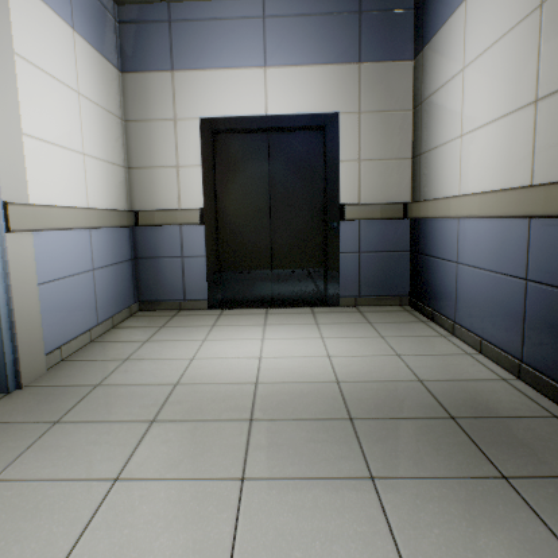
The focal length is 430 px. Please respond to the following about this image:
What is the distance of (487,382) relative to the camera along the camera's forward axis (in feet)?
8.61

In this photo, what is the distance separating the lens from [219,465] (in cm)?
177

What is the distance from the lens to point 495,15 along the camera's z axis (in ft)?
9.42

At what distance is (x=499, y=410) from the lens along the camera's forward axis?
224 centimetres

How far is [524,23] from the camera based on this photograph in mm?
2538

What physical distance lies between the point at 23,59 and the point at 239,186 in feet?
8.01

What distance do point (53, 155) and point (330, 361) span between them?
253 cm

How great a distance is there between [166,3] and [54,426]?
435 cm

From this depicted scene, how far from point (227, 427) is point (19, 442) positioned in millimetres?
966

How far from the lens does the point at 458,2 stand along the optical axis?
343cm

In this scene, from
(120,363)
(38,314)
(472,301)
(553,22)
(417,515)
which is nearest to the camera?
(417,515)

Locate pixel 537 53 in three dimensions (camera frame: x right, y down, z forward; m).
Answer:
(1.42, -1.24, 2.43)

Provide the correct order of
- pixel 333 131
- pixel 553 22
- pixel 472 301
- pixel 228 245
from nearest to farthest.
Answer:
pixel 553 22, pixel 472 301, pixel 333 131, pixel 228 245

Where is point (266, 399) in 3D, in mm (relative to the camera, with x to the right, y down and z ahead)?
(-76, 679, 2418)

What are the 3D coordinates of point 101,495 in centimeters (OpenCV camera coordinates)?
(-66, 81, 158)

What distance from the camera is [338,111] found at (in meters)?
4.66

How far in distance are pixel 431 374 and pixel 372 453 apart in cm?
110

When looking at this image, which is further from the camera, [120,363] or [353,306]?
[353,306]

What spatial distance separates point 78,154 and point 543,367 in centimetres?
367

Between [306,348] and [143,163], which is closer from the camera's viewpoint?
[306,348]

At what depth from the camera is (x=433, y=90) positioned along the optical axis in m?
4.02

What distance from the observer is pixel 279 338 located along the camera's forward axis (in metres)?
3.65

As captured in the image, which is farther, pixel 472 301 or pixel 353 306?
pixel 353 306
